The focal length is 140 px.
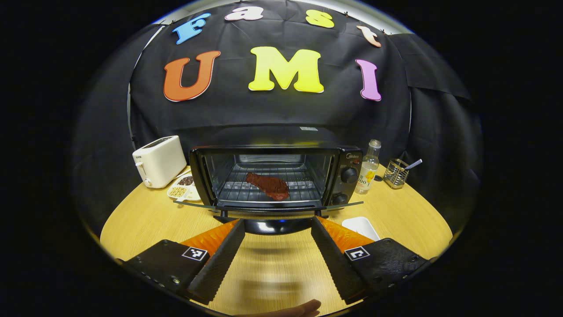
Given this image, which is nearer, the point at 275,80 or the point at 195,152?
the point at 195,152

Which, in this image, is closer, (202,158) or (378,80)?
(202,158)

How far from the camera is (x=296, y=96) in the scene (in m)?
0.512

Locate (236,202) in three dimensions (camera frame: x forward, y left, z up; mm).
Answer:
(300, 98, -107)

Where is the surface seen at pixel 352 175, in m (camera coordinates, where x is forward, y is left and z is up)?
(0.233, -0.135, -0.029)

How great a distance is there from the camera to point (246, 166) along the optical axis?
0.446 metres

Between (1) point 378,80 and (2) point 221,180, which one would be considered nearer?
(2) point 221,180

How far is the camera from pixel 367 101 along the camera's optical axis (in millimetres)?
531

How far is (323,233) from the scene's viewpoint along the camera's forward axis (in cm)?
10.5

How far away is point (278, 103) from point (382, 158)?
69.6 centimetres

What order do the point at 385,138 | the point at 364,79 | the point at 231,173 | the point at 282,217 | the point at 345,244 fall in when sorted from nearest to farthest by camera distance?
the point at 345,244 < the point at 282,217 < the point at 231,173 < the point at 364,79 < the point at 385,138

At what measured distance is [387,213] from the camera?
281 mm

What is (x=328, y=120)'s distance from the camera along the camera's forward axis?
1.838 feet

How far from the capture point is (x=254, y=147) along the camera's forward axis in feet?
0.711

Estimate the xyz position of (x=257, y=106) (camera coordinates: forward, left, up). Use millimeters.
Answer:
(513, 86, 244)

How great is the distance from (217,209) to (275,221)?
20.6 centimetres

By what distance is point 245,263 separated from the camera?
0.184 m

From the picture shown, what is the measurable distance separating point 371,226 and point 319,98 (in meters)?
0.545

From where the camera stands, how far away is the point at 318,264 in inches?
7.07

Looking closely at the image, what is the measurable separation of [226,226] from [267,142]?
0.163m

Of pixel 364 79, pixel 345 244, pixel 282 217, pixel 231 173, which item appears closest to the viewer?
pixel 345 244

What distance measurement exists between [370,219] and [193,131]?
2.362 feet

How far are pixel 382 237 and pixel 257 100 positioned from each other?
64.8 cm
